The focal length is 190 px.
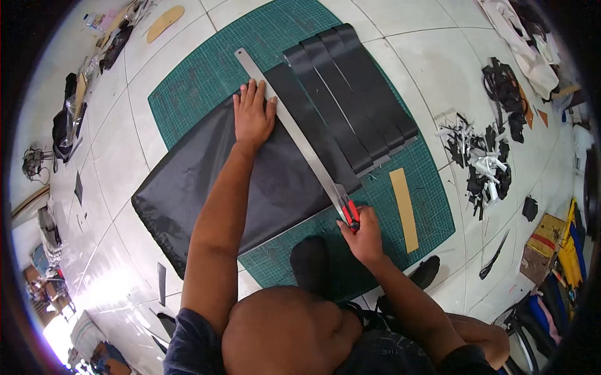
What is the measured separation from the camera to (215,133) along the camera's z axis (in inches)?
16.62

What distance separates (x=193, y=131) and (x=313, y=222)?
39.2 centimetres

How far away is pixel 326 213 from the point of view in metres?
0.463

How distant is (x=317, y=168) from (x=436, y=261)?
471 mm

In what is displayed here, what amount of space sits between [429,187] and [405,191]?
8.0 cm

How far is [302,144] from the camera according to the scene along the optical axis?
42.0cm

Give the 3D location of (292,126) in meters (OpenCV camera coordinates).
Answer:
(-0.028, -0.148, 0.416)

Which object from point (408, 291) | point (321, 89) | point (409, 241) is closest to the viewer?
point (408, 291)

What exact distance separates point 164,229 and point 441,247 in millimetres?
860

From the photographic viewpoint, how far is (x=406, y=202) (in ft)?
1.469

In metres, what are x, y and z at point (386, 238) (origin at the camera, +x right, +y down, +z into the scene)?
(0.217, 0.121, 0.470)

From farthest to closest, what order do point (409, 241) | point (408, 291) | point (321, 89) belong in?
point (409, 241) → point (321, 89) → point (408, 291)

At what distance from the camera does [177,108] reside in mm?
419

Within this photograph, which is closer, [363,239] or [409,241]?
[363,239]

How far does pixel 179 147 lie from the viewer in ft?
1.403

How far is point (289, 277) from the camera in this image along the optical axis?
496 millimetres

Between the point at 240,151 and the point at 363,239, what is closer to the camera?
the point at 240,151

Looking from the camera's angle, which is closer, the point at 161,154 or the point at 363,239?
the point at 363,239

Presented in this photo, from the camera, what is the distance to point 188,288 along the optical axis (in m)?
0.190

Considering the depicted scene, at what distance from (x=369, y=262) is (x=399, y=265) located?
0.182 meters

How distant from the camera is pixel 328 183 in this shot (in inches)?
16.77

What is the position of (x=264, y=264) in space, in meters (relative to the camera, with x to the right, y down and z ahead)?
(-0.112, 0.199, 0.496)

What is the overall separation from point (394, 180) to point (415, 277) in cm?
32.7
